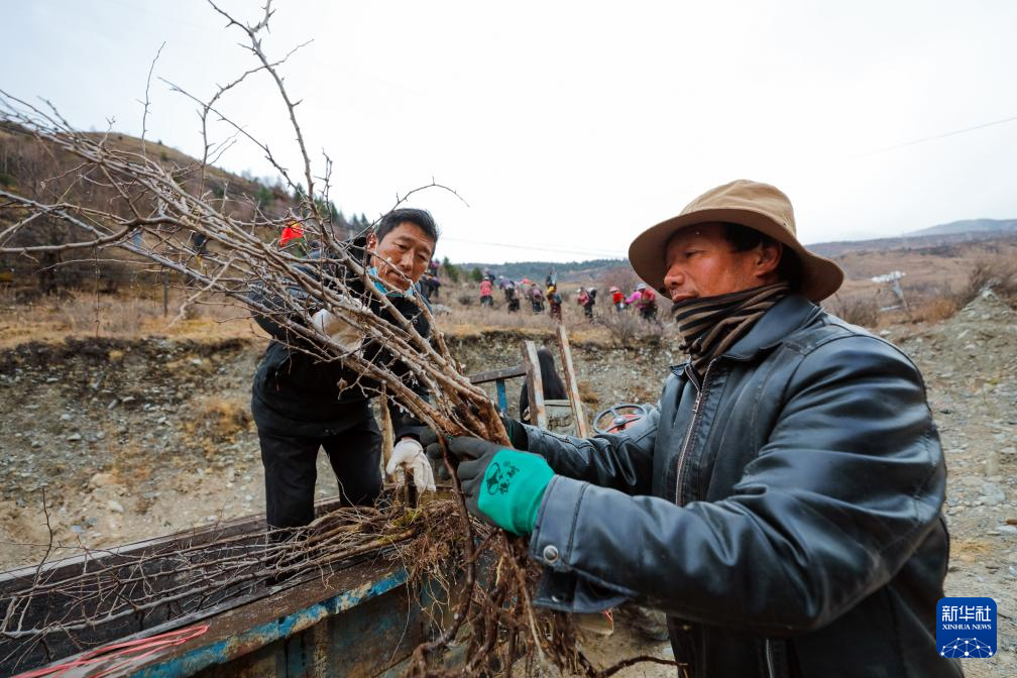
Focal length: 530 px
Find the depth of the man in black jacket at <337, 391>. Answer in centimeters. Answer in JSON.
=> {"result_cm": 148.0}
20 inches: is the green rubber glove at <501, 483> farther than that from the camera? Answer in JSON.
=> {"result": true}
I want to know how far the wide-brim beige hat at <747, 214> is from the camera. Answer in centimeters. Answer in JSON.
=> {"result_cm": 91.2}
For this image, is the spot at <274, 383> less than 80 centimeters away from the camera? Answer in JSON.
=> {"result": false}
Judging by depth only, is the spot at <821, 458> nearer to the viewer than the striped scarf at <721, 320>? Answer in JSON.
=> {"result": true}
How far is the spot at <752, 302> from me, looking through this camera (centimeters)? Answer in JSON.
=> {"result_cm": 89.7}
